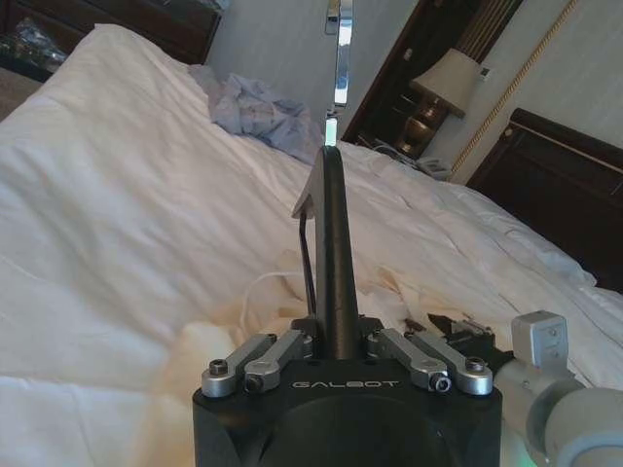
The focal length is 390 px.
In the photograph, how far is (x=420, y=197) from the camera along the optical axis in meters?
1.373

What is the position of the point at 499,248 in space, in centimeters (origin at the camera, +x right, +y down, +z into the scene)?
(57.7, 3.4, 119.0)

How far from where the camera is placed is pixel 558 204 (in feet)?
6.403

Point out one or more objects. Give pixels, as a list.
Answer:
- clothes hanger (343, 60)

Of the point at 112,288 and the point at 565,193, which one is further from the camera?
the point at 565,193

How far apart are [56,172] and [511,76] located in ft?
8.864

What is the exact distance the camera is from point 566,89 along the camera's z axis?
211.7 centimetres

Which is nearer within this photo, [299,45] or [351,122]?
[299,45]

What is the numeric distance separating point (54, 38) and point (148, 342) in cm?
289.8

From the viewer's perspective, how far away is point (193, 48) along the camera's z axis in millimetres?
2679

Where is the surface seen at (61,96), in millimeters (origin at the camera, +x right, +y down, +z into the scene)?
(-416, -232, 626)

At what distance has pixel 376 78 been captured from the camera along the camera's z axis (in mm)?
3693

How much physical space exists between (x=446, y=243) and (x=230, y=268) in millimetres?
793

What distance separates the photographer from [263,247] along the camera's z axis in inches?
21.70

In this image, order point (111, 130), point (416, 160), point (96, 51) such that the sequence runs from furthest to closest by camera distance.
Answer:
point (416, 160)
point (96, 51)
point (111, 130)

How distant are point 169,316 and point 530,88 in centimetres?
261.2

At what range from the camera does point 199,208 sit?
0.544 meters

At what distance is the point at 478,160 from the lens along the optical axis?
2.480 m
